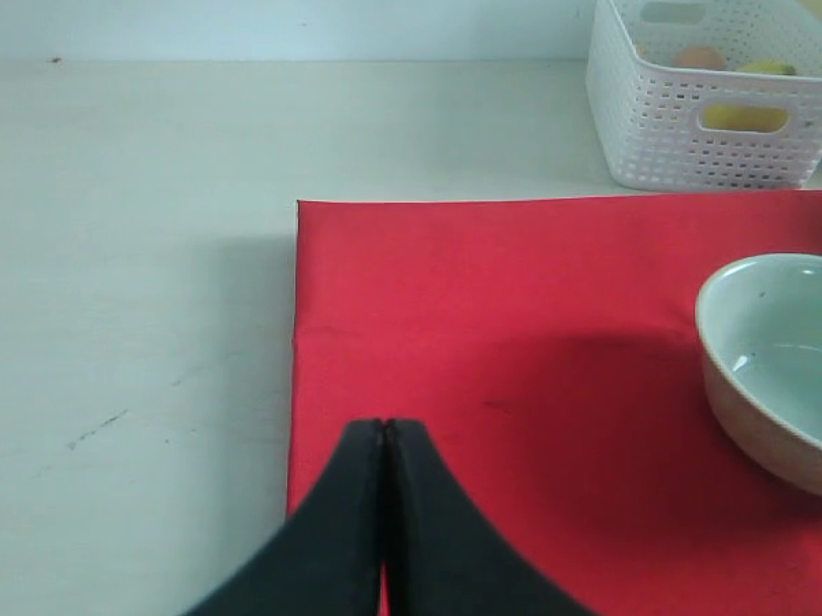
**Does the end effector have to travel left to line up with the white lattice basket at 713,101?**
no

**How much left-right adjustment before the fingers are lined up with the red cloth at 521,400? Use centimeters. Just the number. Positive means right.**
6.3

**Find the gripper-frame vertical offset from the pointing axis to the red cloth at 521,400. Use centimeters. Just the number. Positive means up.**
-8.6

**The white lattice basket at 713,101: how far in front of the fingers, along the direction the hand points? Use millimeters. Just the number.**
335

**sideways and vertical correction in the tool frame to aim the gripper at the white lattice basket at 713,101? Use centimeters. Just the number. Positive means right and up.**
20.4, 3.2

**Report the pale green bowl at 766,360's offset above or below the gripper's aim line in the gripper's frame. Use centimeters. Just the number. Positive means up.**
-7.0

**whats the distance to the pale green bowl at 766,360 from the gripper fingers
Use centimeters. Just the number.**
26.4

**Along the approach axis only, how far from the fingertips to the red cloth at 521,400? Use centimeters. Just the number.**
17.3

